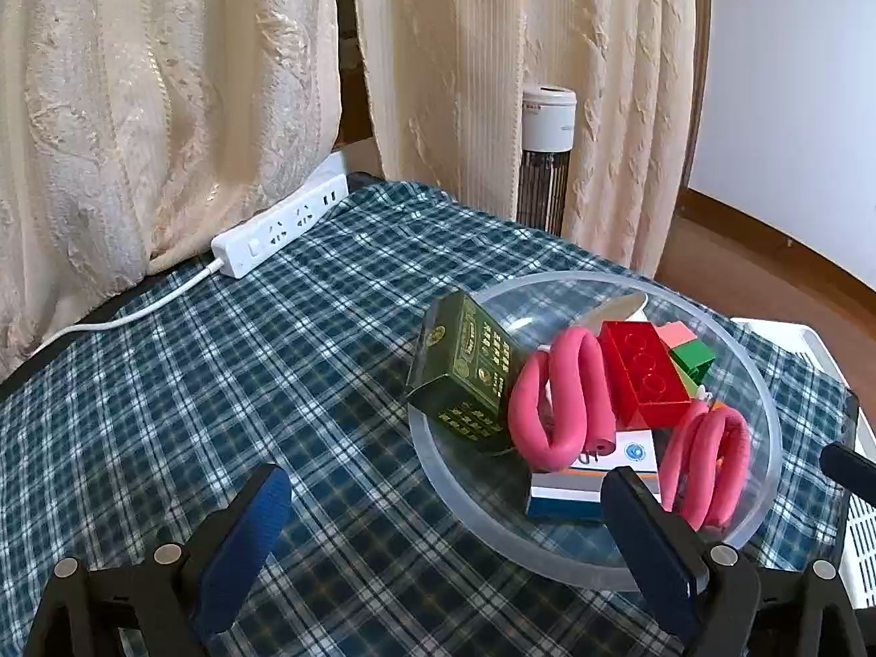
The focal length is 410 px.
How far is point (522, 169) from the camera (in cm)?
59.5
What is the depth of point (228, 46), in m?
0.299
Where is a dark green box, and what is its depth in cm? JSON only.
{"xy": [466, 362], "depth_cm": 19.4}
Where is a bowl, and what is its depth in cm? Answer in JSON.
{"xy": [588, 548], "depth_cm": 18.2}
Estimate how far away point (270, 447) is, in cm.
23.4
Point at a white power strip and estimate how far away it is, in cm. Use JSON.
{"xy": [241, 248], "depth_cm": 36.5}
